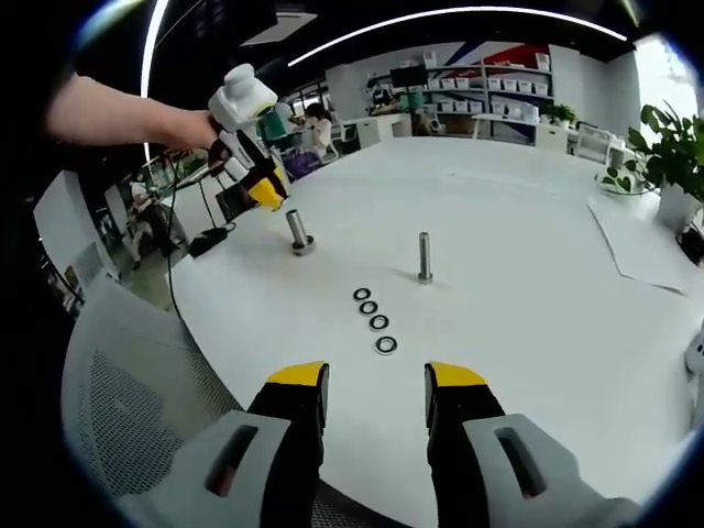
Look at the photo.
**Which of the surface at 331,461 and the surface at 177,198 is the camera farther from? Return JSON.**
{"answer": "surface at 177,198"}

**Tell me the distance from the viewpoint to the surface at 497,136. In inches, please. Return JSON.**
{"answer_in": 139.0}

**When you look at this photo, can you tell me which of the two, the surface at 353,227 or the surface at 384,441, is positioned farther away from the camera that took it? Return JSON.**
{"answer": "surface at 353,227"}

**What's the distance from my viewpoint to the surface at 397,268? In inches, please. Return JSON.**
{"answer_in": 11.1}

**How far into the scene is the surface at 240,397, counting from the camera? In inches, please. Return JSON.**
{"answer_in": 6.8}

